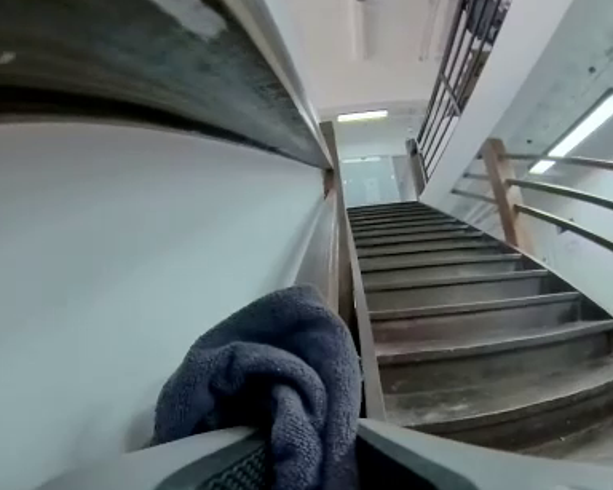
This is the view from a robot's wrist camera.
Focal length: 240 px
the surface at column 465, row 375 depth:
66.3 centimeters
the surface at column 510, row 418 camera depth:
40.9 centimeters
depth of the surface at column 433, row 361:
71.1 centimeters
the surface at column 502, row 396 observed depth:
52.8 centimeters
the surface at column 388, row 213 z-depth:
307.2 centimeters
